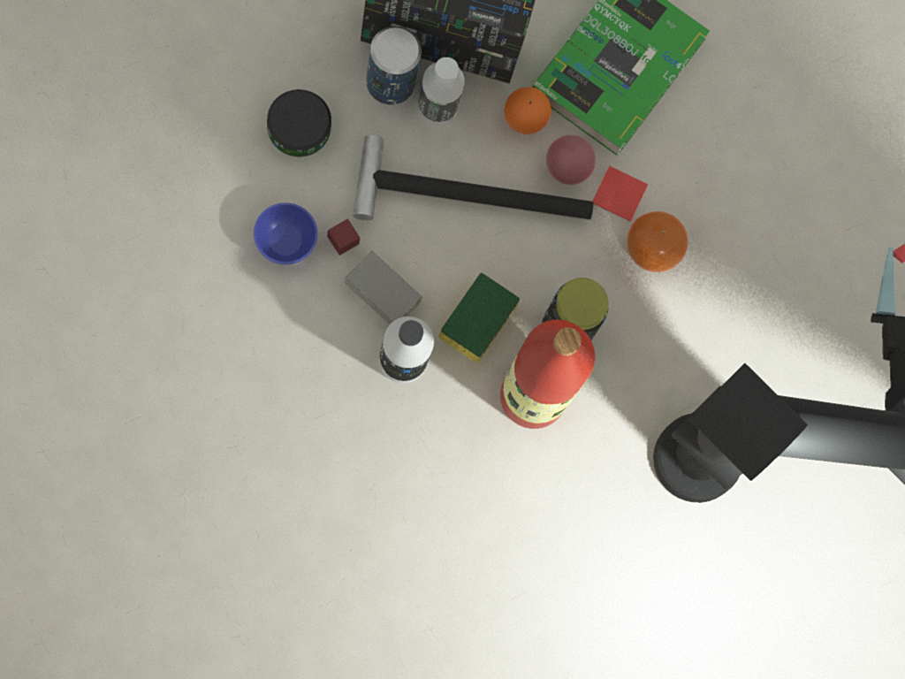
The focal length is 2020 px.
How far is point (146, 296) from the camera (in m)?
2.616
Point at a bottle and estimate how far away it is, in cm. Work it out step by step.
Location: (406, 349)
Endpoints: (382, 342), (429, 357)
Size in the image = √((429 - 382)² + (357 - 342)²) = 49 px
Physical size ≈ 6.1 cm
Distance from the camera = focal length · physical size / size in the image = 2020 · 6.1 / 49 = 251.5 cm
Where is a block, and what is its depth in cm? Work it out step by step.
Location: (383, 288)
Endpoints: (357, 266), (409, 313)
Size in the image = √((409 - 357)² + (313 - 266)²) = 70 px
Physical size ≈ 9.2 cm
Distance from the camera = focal length · physical size / size in the image = 2020 · 9.2 / 70 = 265.5 cm
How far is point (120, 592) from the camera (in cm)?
252.4
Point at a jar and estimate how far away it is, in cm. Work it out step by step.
Location: (580, 305)
Endpoints: (554, 297), (606, 314)
Size in the image = √((606 - 554)² + (314 - 297)²) = 55 px
Physical size ≈ 6.9 cm
Distance from the camera = focal length · physical size / size in the image = 2020 · 6.9 / 55 = 253.4 cm
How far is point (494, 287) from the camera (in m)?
2.619
